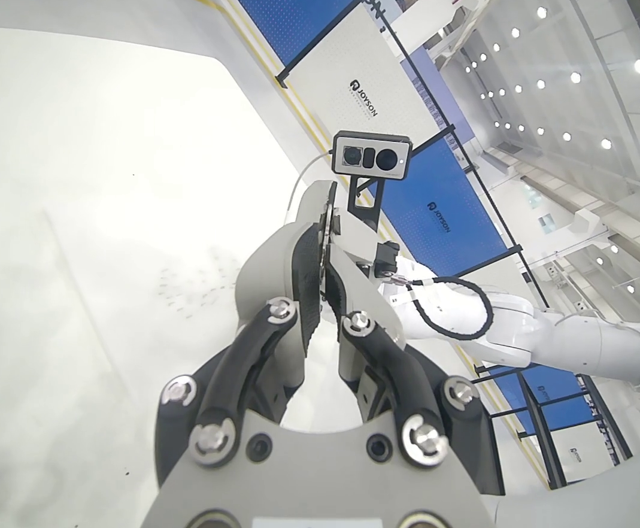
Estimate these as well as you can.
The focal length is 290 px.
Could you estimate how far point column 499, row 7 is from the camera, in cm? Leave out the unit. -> 442.2
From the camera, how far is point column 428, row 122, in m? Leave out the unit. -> 2.559
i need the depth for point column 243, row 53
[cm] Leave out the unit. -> 242.1
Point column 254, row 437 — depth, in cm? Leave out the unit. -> 6.1
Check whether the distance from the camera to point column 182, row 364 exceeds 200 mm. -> yes
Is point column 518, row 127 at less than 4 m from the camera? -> no
